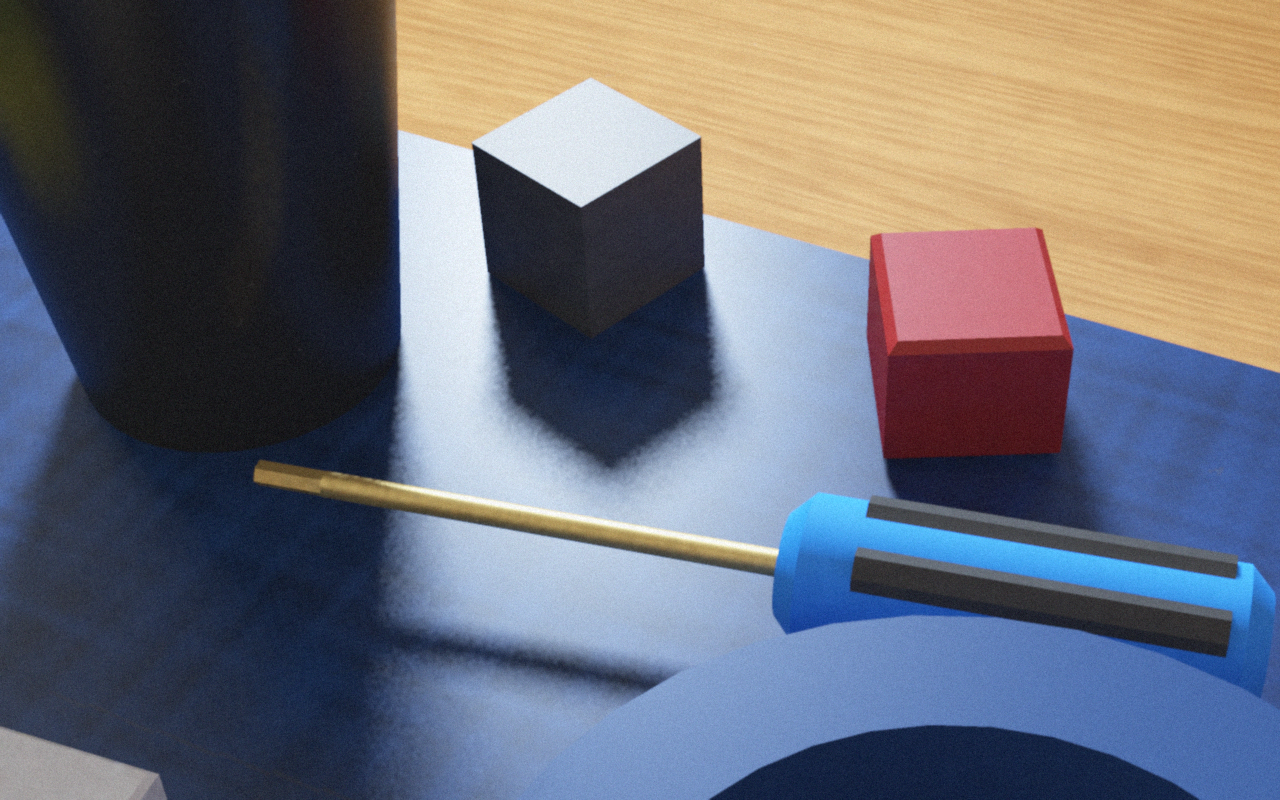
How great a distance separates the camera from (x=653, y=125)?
0.997ft

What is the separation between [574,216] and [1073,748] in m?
0.12

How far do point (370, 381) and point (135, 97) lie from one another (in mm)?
69

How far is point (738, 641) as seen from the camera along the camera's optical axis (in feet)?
0.84

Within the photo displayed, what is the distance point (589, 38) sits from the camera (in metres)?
1.61

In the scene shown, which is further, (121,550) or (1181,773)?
(121,550)

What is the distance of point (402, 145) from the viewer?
348mm

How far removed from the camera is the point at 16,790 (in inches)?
7.98

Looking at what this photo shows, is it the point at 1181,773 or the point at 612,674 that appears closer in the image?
the point at 1181,773

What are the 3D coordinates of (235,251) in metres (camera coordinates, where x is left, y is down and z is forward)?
(0.054, -0.020, 0.262)

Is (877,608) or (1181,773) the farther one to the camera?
(877,608)

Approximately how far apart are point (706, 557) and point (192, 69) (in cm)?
8.8

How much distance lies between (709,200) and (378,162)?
1.17 metres

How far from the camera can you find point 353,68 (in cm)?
25.7

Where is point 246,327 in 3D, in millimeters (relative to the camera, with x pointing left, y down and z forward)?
(54, -10, 272)

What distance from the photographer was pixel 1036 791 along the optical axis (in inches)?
8.62

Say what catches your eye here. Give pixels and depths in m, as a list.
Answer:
- screwdriver (920, 568): 0.237 m

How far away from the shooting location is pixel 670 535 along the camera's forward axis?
0.25 metres
